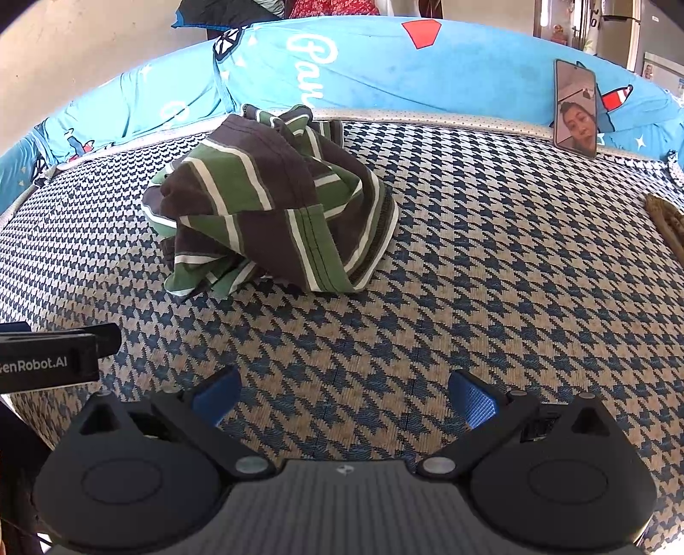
estimated 3D distance, the spot at pixel (313, 238) to the phone at (575, 109) (cm): 46
the phone at (575, 109) depth value (cm): 33
distance from camera to the spot at pixel (485, 94) (cm): 38
lens-to-blue printed cushion at (364, 64) distance (cm): 40
estimated 3D distance, the blue printed cushion at (364, 64) to the spot at pixel (177, 412) (cm): 51
the spot at pixel (188, 195)–the spot at pixel (183, 360) distance (cm): 11
the spot at pixel (204, 217) distance from viewpoint (cm): 17
Euclidean distance the spot at pixel (497, 79) to the spot at pixel (204, 217) (cm): 47
